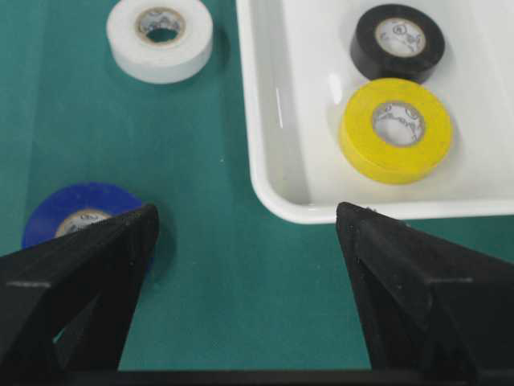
From where the camera stands, is the black roll at (397, 43) or the yellow tape closer?
yellow tape
How far should the jaws open to grab the yellow tape, in centimeters?
7
How far away does the white roll at (172, 60) sit from the point where this was shot, in centimeters?
37
